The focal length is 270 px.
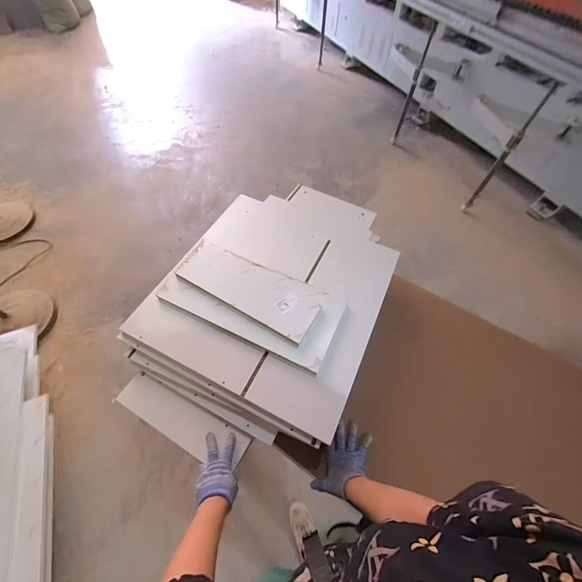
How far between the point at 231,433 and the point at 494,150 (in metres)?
1.519

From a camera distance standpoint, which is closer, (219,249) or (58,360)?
(219,249)

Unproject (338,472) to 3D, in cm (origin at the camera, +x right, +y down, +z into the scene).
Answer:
(10.5, 40.3, 59.9)

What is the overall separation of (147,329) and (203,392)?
20.7cm

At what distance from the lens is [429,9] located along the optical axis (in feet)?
5.764

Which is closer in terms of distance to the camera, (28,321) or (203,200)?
(28,321)

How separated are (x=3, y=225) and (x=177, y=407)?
1.886m

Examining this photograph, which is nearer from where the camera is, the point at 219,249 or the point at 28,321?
the point at 219,249

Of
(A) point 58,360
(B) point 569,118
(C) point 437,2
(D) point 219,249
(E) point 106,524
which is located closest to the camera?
(D) point 219,249

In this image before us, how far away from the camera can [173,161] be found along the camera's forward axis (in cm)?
199.0

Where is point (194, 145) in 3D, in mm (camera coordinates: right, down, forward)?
(-738, -1104, 2079)

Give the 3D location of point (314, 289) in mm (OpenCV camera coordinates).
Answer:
(59, -3, 715)

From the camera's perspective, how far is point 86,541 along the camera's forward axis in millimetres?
970

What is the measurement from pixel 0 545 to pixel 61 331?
833mm

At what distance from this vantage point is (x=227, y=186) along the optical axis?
6.048ft

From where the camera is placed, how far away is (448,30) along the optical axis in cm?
165.8

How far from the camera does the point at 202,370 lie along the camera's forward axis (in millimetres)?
628

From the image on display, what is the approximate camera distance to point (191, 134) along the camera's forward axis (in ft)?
7.066

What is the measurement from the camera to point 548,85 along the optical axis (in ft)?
3.911

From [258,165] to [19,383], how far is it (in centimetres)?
171.3

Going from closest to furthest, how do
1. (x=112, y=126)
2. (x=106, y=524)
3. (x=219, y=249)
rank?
(x=219, y=249), (x=106, y=524), (x=112, y=126)

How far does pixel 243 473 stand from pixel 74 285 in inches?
51.21

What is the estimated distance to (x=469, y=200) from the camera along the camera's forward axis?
1356 mm
